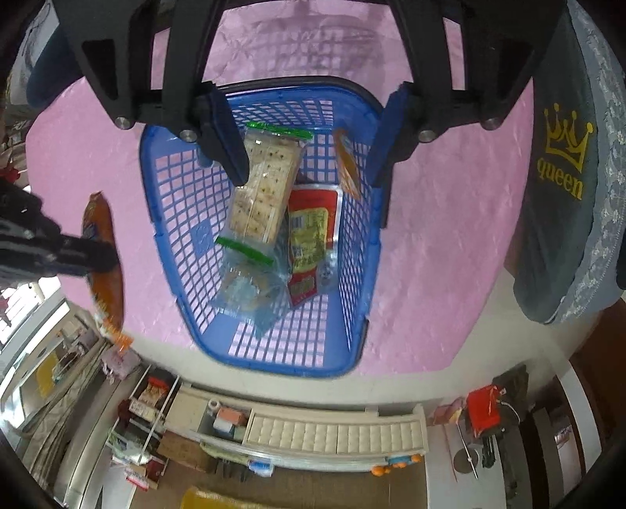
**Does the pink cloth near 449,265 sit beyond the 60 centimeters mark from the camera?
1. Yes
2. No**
2

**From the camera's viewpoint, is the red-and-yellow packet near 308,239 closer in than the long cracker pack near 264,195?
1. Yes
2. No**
2

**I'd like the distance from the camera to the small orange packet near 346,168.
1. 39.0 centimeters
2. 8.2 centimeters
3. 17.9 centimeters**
3

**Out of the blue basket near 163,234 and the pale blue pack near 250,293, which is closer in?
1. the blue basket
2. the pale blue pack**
1

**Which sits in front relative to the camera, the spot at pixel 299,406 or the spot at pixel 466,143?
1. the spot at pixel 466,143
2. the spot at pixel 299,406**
1

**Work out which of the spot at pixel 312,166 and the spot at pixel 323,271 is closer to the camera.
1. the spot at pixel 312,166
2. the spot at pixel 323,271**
1

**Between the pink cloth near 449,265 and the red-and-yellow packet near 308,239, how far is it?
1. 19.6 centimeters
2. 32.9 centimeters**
1

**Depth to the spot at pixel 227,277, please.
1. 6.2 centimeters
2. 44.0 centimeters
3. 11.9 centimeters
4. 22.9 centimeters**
4

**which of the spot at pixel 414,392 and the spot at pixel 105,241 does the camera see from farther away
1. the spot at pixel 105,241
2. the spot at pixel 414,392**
2

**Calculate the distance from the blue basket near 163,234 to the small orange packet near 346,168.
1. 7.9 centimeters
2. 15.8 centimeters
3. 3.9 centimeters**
2

